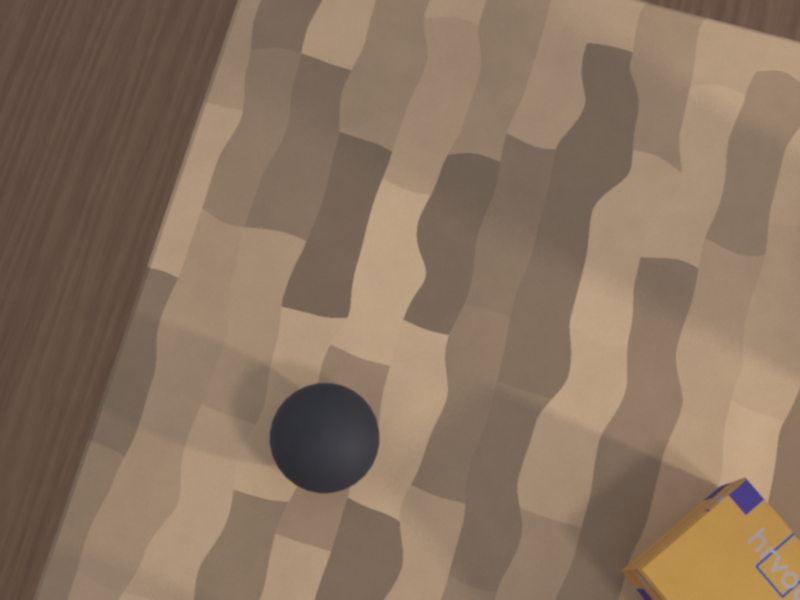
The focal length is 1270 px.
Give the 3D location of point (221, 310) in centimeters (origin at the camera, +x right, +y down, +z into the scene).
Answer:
(-6.9, 0.4, 49.1)

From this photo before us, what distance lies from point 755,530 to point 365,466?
0.14 meters

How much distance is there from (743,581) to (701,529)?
0.02 m

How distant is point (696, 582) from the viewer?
1.411 feet

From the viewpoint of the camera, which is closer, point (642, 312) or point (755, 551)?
point (755, 551)

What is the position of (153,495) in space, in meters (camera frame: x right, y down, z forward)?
(-0.092, 0.073, 0.475)

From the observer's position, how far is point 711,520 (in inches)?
17.12

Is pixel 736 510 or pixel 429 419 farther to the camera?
pixel 429 419

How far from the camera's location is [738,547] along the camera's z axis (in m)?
0.43

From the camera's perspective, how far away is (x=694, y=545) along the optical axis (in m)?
0.43

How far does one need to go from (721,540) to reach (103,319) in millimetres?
931

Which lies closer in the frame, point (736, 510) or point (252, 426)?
point (736, 510)

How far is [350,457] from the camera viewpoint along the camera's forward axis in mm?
443

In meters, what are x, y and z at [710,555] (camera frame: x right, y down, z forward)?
(0.106, 0.087, 0.432)

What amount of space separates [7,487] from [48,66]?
1.437 feet

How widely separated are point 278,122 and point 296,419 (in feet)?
0.43

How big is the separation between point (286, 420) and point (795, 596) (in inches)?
7.23

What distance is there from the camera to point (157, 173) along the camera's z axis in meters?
1.30

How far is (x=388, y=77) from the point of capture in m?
0.51

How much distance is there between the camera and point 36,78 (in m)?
1.33

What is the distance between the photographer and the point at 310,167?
50.4 cm
